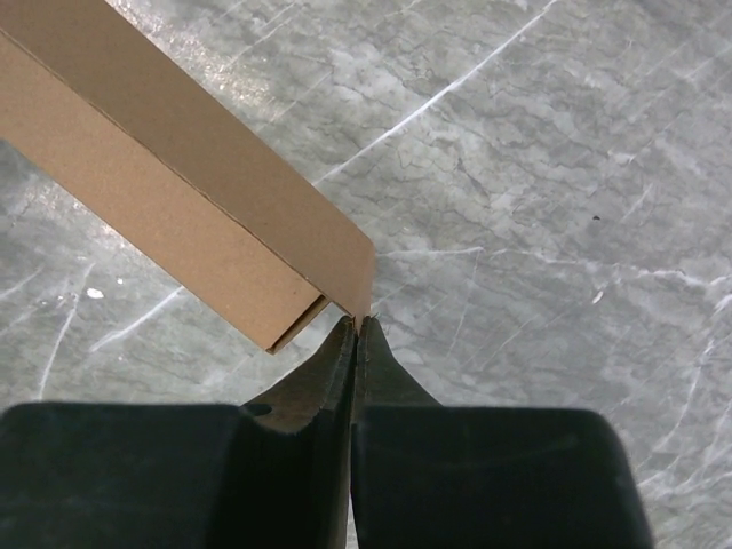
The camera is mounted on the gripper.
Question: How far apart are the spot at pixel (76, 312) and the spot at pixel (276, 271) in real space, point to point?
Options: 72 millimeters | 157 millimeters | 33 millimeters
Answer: 157 millimeters

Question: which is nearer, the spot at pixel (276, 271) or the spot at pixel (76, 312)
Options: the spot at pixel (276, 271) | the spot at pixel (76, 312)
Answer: the spot at pixel (276, 271)

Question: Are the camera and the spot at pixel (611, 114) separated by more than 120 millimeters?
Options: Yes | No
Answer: Yes

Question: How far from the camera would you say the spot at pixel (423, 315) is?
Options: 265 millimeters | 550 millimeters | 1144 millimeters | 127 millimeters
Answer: 265 millimeters

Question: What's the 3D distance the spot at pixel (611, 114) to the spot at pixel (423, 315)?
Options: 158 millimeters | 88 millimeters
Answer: 158 millimeters

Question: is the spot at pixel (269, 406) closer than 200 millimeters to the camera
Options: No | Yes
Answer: Yes

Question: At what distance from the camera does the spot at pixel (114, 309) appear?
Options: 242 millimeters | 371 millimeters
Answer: 242 millimeters

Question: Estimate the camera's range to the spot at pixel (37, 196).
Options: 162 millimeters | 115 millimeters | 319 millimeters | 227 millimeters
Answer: 227 millimeters

